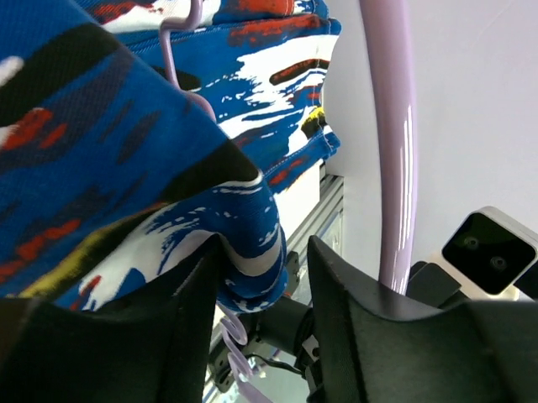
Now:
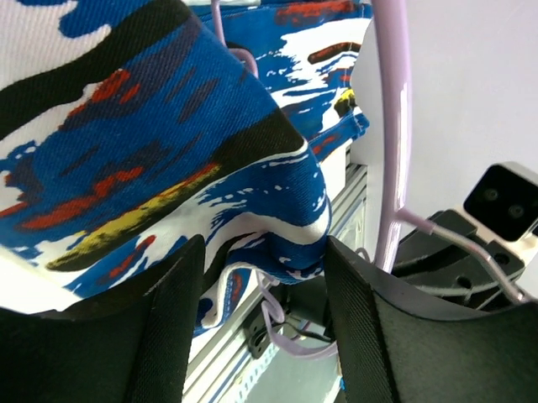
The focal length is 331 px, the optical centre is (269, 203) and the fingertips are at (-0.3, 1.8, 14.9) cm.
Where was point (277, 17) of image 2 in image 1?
[231, 38]
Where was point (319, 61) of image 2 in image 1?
[283, 81]
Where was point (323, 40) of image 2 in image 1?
[286, 59]
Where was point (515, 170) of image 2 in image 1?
[496, 218]
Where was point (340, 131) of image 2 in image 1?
[308, 152]
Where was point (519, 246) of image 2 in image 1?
[500, 296]
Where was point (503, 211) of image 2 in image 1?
[485, 263]
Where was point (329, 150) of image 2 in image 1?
[296, 174]
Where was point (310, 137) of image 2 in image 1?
[275, 162]
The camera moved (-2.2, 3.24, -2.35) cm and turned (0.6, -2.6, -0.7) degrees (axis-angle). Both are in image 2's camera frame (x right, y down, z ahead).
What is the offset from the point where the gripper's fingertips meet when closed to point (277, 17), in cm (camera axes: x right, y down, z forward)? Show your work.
In image 1: (231, 38)
Lens distortion: small
Without the rotation = (231, 38) rotated by (-0.6, 2.6, 0.7) degrees = (248, 43)
Shift in x = 248 - 277 = -29 px
Pixels from centre = 248 - 269 = -21 px
Depth = (focal length * move right - pixels from centre * move ahead) / shift = (331 * (-2.2) - (-21) * (-2.35)) / (-29) = (-728.2 - 49.35) / (-29) = -777.55 / (-29) = 26.8 cm
Right of the camera = (x - centre x) * depth / focal length = (277 - 269) * 26.8 / 331 = 0.6 cm
Down from the camera = (y - centre y) * depth / focal length = (17 - 203) * 26.8 / 331 = -15.1 cm
From the fingertips = (right, down, depth) - fingertips = (0.6, -15.1, 26.8) - (-0.3, 1.8, 14.9) = (0.9, -16.9, 11.9) cm
If I closed now, would that point be between the fingertips? no
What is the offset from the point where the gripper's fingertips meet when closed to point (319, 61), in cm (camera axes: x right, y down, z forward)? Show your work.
In image 1: (283, 81)
Lens distortion: small
Without the rotation = (283, 81) rotated by (-0.6, 2.6, 0.7) degrees = (299, 85)
Shift in y = 85 - 61 = 24 px
Pixels from centre = 85 - 203 = -118 px
Depth = (focal length * move down - pixels from centre * move ahead) / shift = (331 * 3.24 - (-118) * (-2.35)) / 24 = (1072.44 - 277.3) / 24 = 795.14 / 24 = 33.1 cm
Right of the camera = (x - centre x) * depth / focal length = (319 - 269) * 33.1 / 331 = 5.0 cm
Down from the camera = (y - centre y) * depth / focal length = (61 - 203) * 33.1 / 331 = -14.2 cm
From the fingertips = (right, down, depth) - fingertips = (5.0, -14.2, 33.1) - (-0.3, 1.8, 14.9) = (5.3, -16.0, 18.2) cm
If I closed now, would that point be between the fingertips? no
